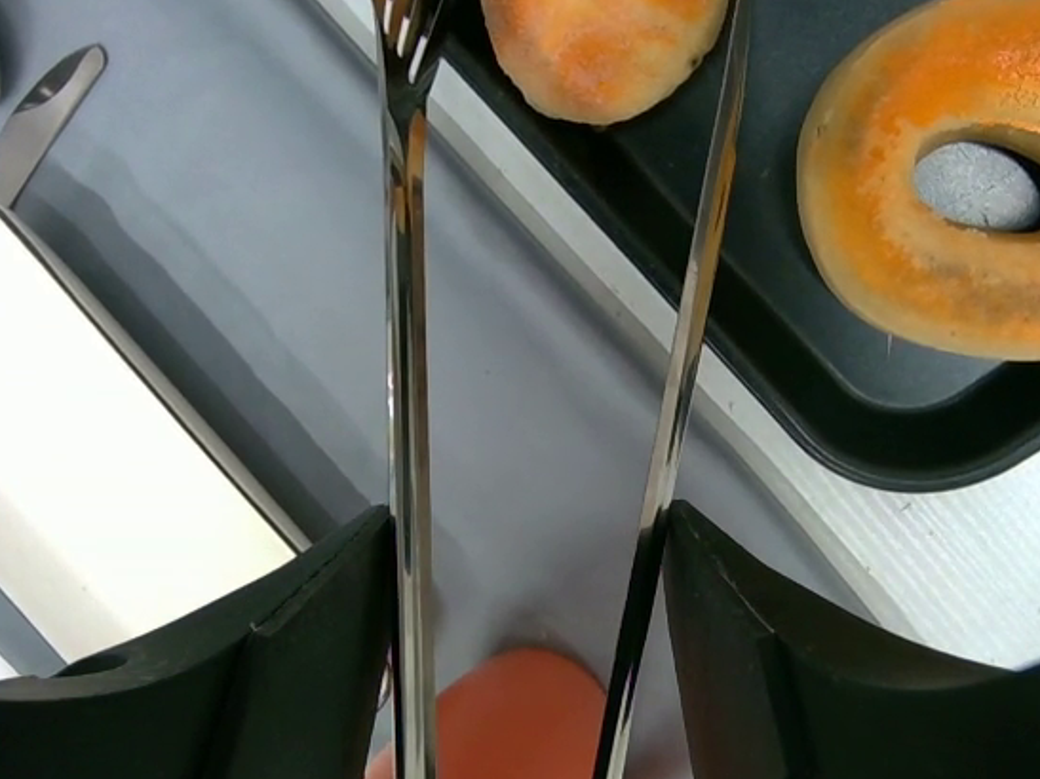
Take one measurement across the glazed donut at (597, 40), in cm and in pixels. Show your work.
Physical span ~ 5.7 cm
Edges: (491, 42), (713, 42)
Apparent span = 713 - 491 = 222 px
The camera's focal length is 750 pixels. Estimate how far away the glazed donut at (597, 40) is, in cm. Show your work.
Distance from the camera = focal length * physical span / apparent span = 750 * 5.7 / 222 = 19.3 cm
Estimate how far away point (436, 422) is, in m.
0.266
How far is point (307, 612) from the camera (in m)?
0.095
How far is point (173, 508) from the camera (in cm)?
30.3
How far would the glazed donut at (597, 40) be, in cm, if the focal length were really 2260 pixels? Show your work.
Distance from the camera = focal length * physical span / apparent span = 2260 * 5.7 / 222 = 58.0 cm
